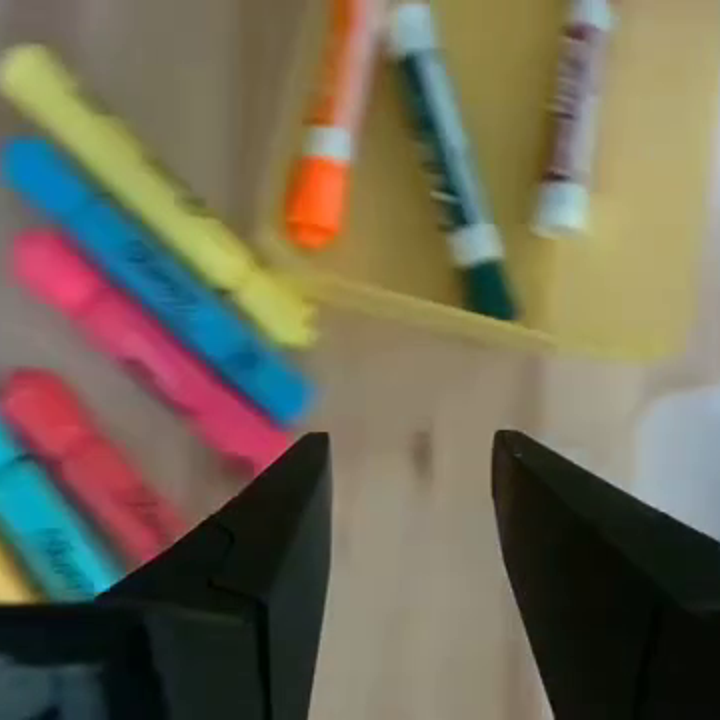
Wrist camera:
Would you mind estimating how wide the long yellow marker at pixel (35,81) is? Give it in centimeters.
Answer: 1.6 centimeters.
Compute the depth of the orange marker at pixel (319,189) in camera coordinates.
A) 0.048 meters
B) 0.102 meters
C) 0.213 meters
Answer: C
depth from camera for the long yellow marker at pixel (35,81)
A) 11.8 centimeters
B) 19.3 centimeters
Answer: B
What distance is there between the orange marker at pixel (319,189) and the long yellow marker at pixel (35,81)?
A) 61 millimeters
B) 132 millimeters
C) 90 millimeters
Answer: C
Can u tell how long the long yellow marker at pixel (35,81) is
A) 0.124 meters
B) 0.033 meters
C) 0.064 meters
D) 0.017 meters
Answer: A
